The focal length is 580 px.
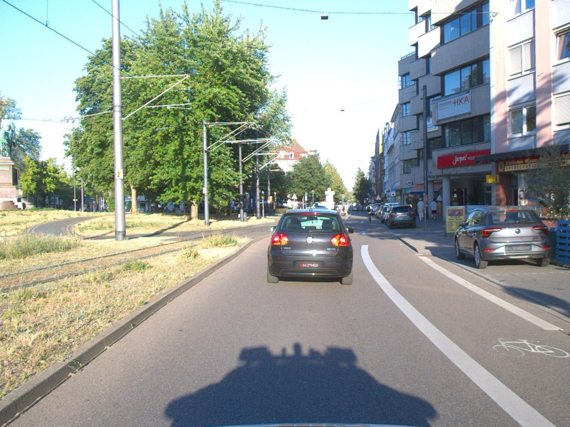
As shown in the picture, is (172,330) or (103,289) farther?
(103,289)

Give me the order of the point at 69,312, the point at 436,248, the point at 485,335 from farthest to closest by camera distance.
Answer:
the point at 436,248
the point at 69,312
the point at 485,335

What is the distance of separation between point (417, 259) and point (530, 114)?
1879 centimetres

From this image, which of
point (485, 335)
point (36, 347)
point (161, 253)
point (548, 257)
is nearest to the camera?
point (36, 347)

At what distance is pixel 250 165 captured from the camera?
56.3m

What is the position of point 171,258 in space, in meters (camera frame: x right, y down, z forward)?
(-3.11, 1.18, 15.80)

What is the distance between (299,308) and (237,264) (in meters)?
6.29

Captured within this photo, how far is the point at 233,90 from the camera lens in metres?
44.1

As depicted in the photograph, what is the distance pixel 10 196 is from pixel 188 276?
62.4 metres

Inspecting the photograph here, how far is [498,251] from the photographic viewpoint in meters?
13.5

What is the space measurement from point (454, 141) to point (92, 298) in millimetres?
41912

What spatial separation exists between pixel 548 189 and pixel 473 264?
111 inches

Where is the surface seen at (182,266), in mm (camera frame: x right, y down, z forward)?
(-2426, 1203, 13650)

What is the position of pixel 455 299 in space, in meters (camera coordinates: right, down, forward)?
(2.87, 1.38, 9.66)

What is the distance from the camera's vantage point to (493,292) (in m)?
10.5

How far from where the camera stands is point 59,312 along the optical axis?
7.78 metres

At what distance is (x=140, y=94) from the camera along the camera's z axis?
41260mm

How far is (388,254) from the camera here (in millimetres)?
17851

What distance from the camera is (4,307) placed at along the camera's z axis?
8411 mm

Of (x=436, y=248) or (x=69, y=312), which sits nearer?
(x=69, y=312)

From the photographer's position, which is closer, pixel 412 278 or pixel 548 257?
pixel 412 278

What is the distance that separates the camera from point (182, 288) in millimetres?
10277

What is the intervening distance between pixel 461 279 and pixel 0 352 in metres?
9.10
